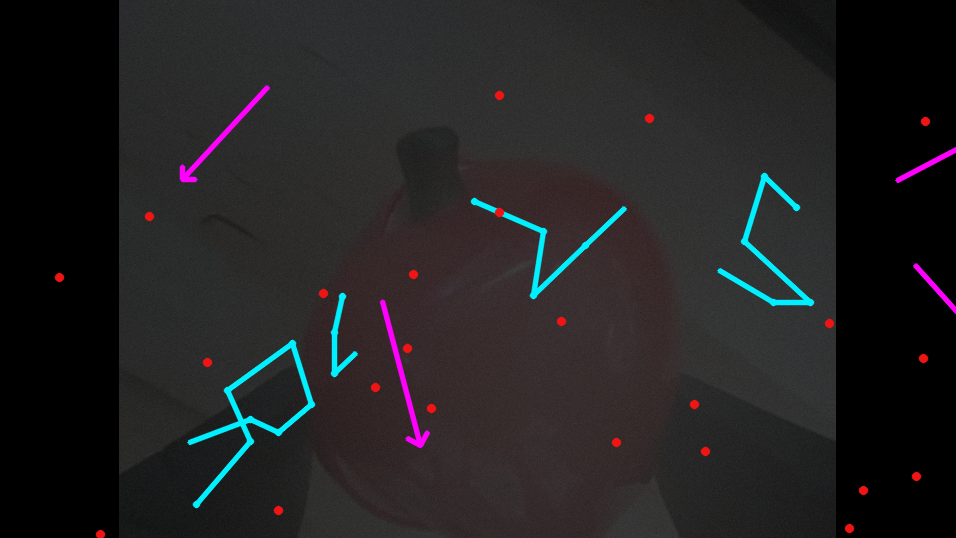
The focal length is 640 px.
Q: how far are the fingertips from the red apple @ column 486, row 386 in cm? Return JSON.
{"result_cm": 2.8}

